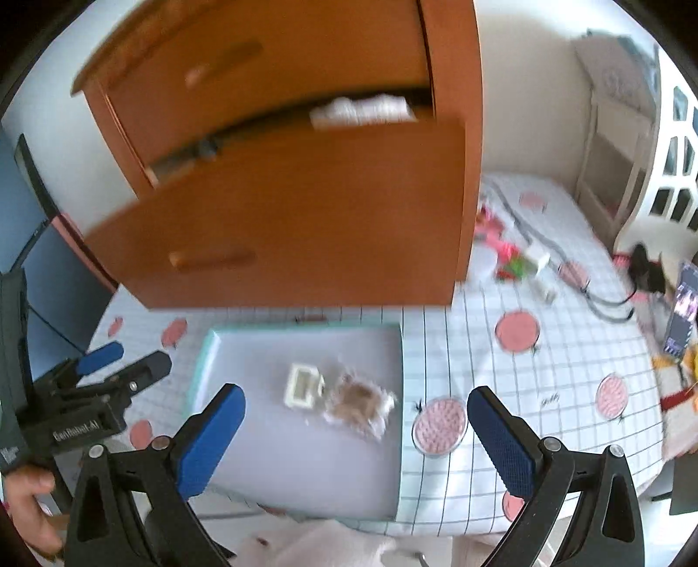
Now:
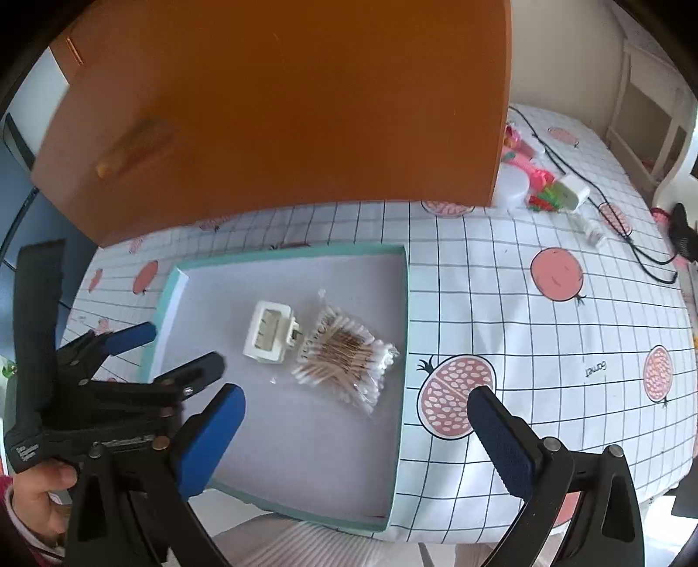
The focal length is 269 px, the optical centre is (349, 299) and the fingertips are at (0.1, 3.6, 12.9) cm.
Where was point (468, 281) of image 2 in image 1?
[446, 344]
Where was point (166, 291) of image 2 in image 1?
[204, 348]
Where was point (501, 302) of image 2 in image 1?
[471, 358]
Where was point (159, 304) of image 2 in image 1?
[199, 359]
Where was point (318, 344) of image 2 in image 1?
[341, 395]
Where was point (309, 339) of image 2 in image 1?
[334, 392]
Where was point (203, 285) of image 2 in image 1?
[238, 346]
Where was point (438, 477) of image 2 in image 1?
[430, 484]
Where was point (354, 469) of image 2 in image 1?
[368, 481]
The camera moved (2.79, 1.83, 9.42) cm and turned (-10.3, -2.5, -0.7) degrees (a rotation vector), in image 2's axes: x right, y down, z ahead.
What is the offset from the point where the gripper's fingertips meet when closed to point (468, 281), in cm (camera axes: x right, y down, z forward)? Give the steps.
Same point in image 1: (446, 344)
Lens distortion: too large to triangulate
Estimated depth ~ 24.0 cm
Right of the camera ~ 11.4 cm
Down from the camera ~ -1.7 cm
Offset = (right, down, depth) - fingertips = (11.4, -1.7, 24.0) - (0.1, 3.6, 12.9) = (11.3, -5.3, 11.1) cm
Between the fingers? no
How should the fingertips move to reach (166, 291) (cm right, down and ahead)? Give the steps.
Same point in image 1: (204, 348)
Lens distortion: too large to triangulate
Estimated depth ~ 27.1 cm
Right of the camera ~ -22.2 cm
Down from the camera ~ -1.0 cm
Offset = (right, down, depth) - fingertips = (-22.2, -1.0, 27.1) - (0.1, 3.6, 12.9) = (-22.3, -4.6, 14.2) cm
Between the fingers? no
